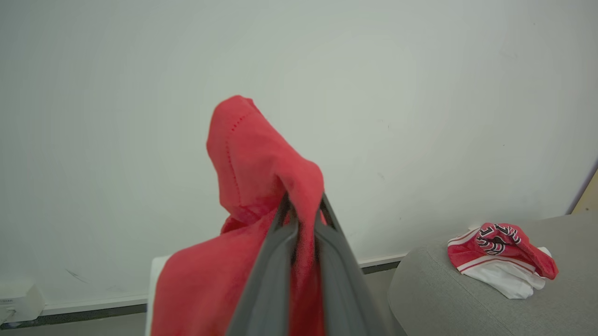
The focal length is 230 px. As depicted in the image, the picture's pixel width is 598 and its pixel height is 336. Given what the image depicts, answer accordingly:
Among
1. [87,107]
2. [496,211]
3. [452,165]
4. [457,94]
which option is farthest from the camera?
[496,211]

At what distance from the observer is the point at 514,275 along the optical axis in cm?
46.2

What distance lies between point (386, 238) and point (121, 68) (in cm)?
94.7

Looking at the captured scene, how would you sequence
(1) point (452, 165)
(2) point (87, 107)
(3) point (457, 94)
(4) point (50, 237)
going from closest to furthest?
(2) point (87, 107)
(4) point (50, 237)
(3) point (457, 94)
(1) point (452, 165)

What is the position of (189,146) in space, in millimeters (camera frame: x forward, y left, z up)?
(549, 268, 78)

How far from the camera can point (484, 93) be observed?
749 mm

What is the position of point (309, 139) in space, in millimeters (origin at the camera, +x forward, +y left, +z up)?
(634, -27, 108)

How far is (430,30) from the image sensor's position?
61.3 centimetres

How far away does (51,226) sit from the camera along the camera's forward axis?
0.521 meters

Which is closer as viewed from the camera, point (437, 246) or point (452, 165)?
point (437, 246)

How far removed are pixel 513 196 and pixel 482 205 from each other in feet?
0.661

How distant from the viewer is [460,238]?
576 mm

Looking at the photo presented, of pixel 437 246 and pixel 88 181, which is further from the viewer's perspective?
pixel 437 246

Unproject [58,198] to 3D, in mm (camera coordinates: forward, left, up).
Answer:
(503, 566, -46)

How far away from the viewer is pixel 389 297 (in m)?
0.689

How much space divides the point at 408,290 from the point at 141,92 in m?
0.812

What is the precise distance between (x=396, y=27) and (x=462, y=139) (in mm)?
466

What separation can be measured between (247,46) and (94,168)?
448 millimetres

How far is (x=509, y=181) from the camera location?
3.215 ft

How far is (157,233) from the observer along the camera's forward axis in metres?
0.608

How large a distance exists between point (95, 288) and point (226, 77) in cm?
68.8

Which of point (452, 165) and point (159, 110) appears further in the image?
point (452, 165)

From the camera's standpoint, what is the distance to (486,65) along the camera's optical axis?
70.8 cm
